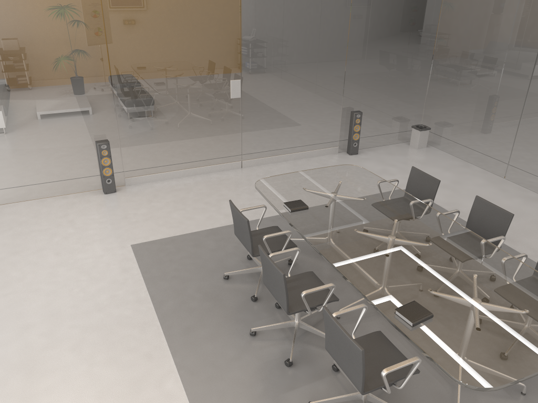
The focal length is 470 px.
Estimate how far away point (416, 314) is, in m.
2.961
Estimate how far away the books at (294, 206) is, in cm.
430.1
